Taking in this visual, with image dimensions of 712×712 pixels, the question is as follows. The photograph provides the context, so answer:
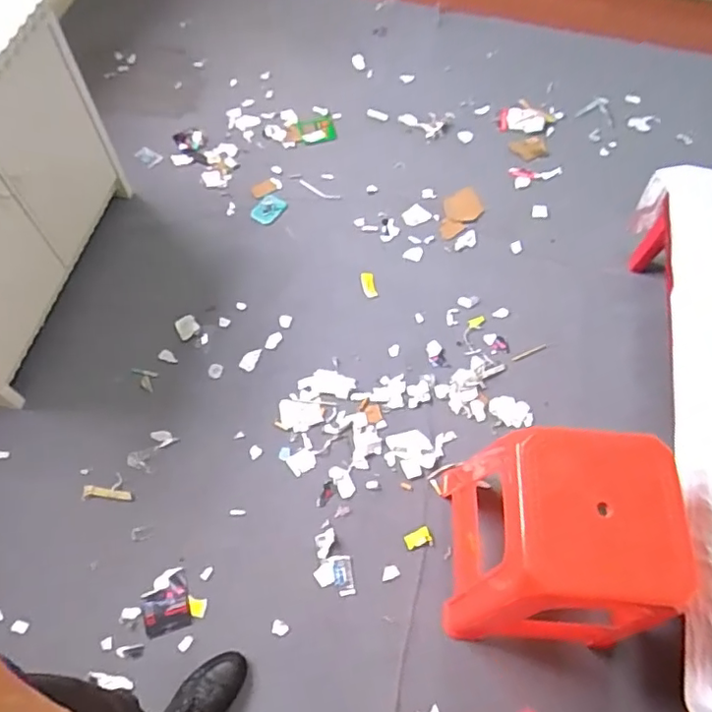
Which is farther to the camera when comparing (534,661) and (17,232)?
(17,232)

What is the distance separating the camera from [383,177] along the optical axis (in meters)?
1.776

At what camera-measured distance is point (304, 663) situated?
1.234 meters

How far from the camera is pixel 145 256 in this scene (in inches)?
65.86

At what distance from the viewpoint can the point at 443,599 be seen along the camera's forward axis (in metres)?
1.268

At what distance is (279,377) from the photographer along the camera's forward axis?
1.523 m

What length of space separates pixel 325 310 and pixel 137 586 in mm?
827

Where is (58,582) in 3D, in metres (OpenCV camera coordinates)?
(-0.665, 0.507, 1.285)

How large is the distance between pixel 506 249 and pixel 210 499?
106.7cm

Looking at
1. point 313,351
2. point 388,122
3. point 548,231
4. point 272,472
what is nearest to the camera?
point 272,472

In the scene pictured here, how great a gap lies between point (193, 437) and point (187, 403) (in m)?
0.097

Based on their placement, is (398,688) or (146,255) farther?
(146,255)

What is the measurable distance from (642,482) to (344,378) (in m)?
0.784

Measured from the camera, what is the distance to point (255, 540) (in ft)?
4.412

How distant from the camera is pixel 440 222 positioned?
5.631ft

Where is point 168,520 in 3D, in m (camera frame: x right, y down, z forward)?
(-0.446, 0.392, 1.369)

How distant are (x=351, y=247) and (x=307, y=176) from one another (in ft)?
0.956

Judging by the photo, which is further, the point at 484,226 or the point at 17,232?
the point at 484,226

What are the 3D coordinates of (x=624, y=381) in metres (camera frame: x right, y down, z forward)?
(0.673, 0.063, 1.438)

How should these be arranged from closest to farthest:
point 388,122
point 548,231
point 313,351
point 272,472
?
point 272,472
point 313,351
point 548,231
point 388,122

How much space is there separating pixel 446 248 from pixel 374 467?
0.693m

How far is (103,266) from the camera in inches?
64.95

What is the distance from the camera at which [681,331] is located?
126.5cm
